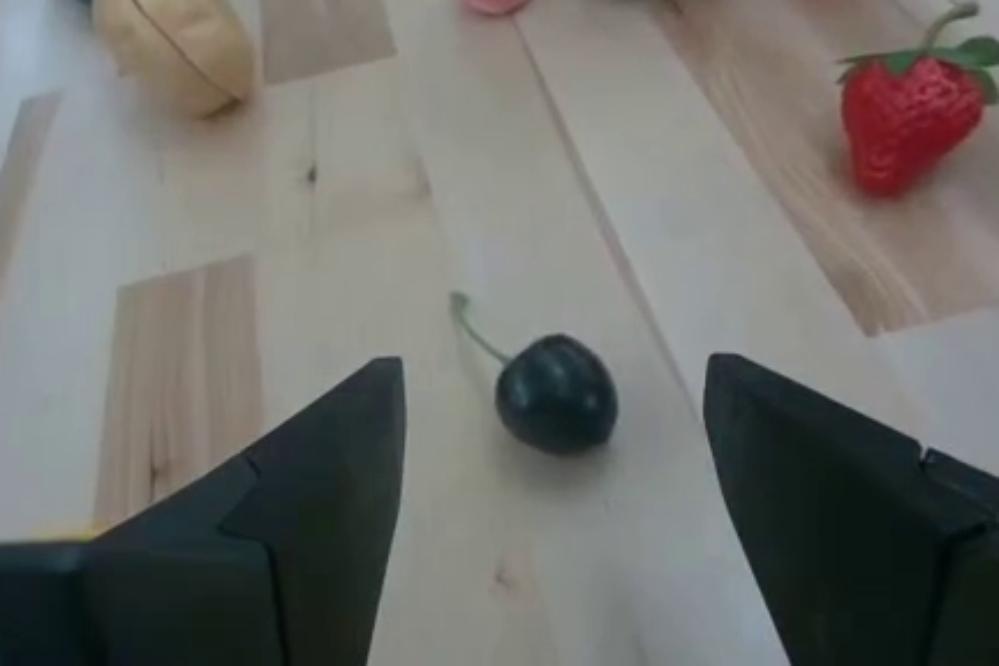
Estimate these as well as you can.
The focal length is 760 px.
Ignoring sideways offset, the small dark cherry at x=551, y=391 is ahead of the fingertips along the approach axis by 4 cm.
